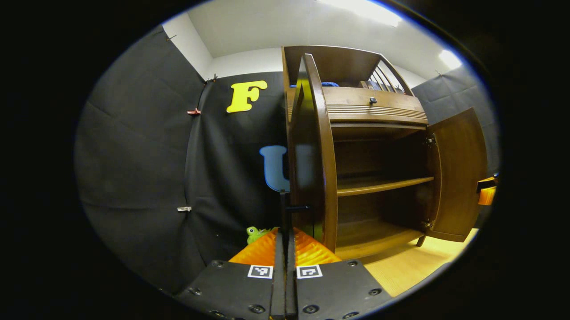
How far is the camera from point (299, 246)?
0.090 metres

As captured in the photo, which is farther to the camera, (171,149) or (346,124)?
(171,149)

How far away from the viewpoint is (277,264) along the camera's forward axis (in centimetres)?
6.5

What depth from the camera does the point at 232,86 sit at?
0.935 meters

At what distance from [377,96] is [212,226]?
1.140 m

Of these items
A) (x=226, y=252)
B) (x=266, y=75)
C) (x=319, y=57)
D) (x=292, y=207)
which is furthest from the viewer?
(x=266, y=75)

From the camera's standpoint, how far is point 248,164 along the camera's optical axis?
0.830 meters

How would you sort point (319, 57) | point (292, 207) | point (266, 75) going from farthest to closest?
1. point (266, 75)
2. point (319, 57)
3. point (292, 207)

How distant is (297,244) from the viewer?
0.094m

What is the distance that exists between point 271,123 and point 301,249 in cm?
86.5

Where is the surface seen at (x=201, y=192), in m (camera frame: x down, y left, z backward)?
(0.220, 0.503, -0.765)

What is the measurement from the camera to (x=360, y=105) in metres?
0.380

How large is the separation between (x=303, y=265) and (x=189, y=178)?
0.874 m

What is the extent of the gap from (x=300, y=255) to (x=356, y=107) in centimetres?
46.4

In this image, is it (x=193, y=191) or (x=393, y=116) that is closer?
(x=393, y=116)

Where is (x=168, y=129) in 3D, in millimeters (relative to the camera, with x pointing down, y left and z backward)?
(-209, 641, -598)

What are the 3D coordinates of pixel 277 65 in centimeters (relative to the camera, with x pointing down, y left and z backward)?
(-103.1, 5.0, -105.2)

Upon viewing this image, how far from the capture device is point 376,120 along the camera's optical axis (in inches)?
14.45

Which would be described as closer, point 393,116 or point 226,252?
point 393,116

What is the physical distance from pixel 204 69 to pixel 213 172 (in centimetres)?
131.1

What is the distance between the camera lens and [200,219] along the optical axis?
0.712 metres

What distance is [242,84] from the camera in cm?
93.7

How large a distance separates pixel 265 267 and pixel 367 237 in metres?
0.693
